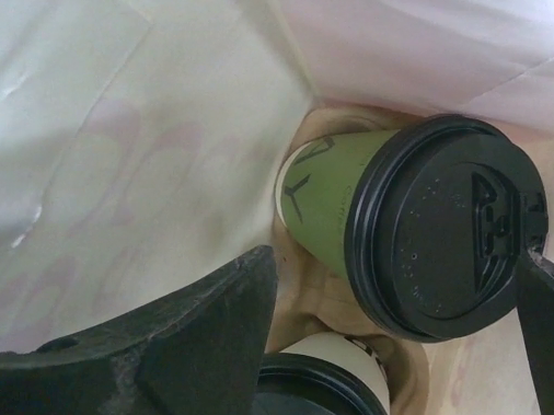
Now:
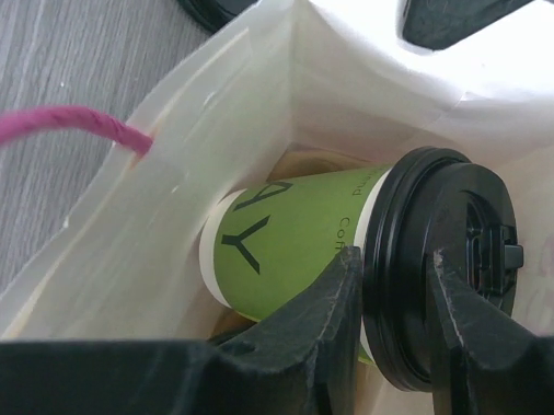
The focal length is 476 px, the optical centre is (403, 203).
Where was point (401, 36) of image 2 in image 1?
moved
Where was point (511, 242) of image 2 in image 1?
moved
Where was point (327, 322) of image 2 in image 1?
on the gripper
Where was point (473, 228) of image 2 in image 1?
moved
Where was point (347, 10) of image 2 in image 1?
moved
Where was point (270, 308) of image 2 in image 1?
moved
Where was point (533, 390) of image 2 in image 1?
on the gripper
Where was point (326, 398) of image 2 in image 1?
on the gripper
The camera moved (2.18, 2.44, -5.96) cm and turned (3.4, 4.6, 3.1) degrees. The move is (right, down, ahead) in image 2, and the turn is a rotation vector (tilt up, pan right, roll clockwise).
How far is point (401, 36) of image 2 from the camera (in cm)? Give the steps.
In image 1: it moved, so can't triangulate
Depth ~ 13.4 cm
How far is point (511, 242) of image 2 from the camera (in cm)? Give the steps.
In image 1: it moved, so can't triangulate
Depth ~ 18.4 cm
